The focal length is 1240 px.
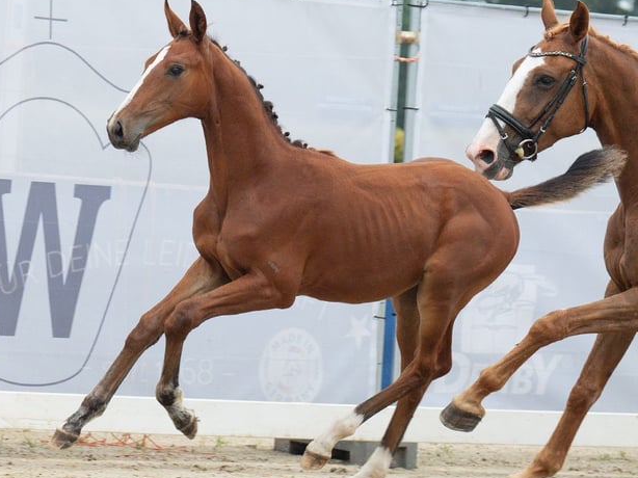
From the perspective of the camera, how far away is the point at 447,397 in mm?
6730

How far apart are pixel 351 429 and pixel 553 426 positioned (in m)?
1.92

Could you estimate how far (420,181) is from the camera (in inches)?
216

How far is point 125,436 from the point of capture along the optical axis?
22.4 ft

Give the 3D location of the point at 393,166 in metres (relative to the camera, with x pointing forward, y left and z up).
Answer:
(5.59, -0.33, 0.32)

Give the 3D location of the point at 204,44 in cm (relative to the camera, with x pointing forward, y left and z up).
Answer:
(507, 47, 80)

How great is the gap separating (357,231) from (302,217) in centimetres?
27

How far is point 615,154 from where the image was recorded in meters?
5.33

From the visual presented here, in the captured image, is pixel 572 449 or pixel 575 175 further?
pixel 572 449

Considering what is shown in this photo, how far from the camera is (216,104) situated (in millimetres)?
5122

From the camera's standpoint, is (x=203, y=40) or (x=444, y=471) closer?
(x=203, y=40)

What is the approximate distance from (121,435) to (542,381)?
7.73ft

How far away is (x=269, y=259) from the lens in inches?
198

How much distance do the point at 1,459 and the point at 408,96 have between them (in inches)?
112

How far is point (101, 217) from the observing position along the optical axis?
6391 mm

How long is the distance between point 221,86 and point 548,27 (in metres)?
1.48

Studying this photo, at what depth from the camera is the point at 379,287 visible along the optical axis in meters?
5.31

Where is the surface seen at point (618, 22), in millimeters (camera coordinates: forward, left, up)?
(7055, -1690, 1222)

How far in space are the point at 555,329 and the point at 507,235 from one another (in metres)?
0.57

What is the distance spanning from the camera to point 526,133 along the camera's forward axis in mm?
5076
